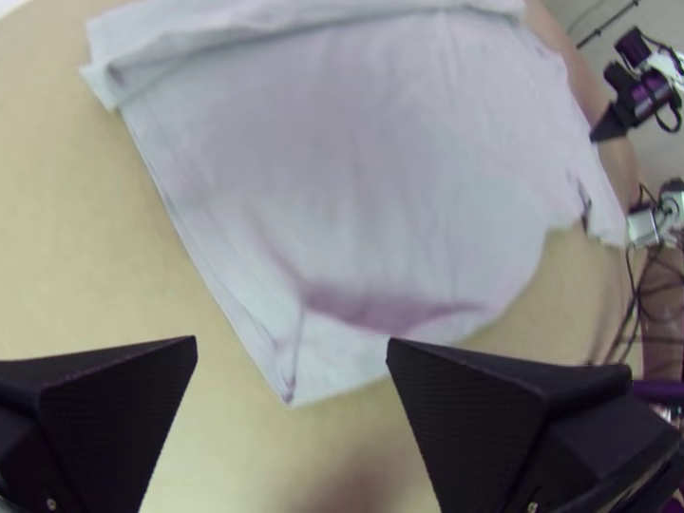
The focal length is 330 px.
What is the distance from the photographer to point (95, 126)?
0.18 m

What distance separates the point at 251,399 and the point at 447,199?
8.44 inches

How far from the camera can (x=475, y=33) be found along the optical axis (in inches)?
13.45

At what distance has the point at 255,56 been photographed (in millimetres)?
230

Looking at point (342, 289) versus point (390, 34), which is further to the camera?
point (390, 34)

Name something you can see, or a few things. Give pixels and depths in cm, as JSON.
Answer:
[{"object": "shirt", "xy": [334, 190], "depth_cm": 23.2}]

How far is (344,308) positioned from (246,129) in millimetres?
144

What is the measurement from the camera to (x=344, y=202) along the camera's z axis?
0.23m

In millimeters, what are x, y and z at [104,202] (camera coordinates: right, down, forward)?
(-158, -38, 177)

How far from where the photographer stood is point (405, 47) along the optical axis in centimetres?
28.3

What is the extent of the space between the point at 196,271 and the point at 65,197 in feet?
0.38

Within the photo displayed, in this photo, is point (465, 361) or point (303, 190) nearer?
point (465, 361)

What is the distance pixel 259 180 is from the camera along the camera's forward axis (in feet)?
0.71

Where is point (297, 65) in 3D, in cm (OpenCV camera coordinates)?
(-3.2, -16.1, 24.1)

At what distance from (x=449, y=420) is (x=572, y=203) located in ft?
1.29

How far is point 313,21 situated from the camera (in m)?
0.25

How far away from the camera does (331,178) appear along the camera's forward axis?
0.23 metres

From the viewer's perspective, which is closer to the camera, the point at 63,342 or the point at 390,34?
the point at 63,342
